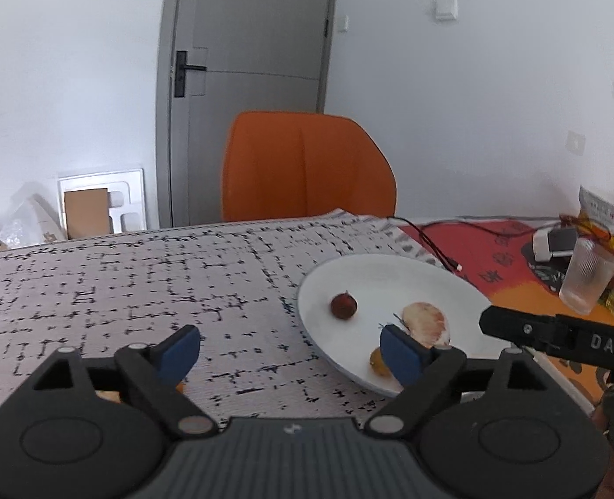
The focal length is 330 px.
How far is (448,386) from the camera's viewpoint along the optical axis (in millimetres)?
75

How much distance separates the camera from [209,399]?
0.21 meters

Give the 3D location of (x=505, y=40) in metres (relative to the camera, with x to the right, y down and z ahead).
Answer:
(0.585, -0.602, 0.668)

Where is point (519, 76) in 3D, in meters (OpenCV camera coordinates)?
(0.598, -0.479, 0.670)

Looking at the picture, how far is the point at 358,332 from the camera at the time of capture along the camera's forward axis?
29.6cm

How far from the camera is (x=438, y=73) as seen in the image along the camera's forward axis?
3.097 ft

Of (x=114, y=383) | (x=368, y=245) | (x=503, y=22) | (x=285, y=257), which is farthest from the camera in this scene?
(x=503, y=22)

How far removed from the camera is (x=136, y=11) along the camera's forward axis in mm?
1056

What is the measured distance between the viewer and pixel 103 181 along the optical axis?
1348 millimetres

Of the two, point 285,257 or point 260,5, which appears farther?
point 260,5

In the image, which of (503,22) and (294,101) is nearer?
(503,22)

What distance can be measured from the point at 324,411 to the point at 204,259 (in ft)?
0.77

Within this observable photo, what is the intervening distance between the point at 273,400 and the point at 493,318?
0.532 feet

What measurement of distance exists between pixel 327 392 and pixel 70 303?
10.61 inches

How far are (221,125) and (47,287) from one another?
4.590 feet

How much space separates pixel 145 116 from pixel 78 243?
1221 mm

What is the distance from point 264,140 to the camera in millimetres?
701

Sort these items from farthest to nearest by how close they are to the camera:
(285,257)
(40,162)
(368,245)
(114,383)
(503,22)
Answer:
(40,162), (503,22), (368,245), (285,257), (114,383)

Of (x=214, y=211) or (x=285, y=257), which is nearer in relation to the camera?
(x=285, y=257)

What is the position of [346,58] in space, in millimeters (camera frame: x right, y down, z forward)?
(207, -945, 1414)

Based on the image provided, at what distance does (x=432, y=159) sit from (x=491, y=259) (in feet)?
2.17

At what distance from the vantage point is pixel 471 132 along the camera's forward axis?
880mm

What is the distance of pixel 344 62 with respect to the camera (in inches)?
56.49
